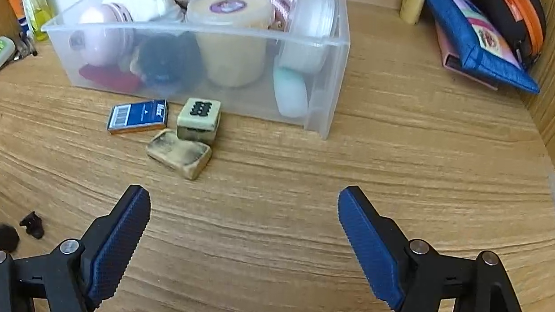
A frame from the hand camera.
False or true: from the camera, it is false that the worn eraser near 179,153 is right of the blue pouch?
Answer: True.
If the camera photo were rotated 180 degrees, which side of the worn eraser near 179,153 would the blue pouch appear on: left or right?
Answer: Left.
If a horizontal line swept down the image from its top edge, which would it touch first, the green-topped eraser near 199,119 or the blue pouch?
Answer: The blue pouch.
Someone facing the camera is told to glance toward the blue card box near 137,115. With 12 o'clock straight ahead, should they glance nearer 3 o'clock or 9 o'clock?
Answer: 3 o'clock.
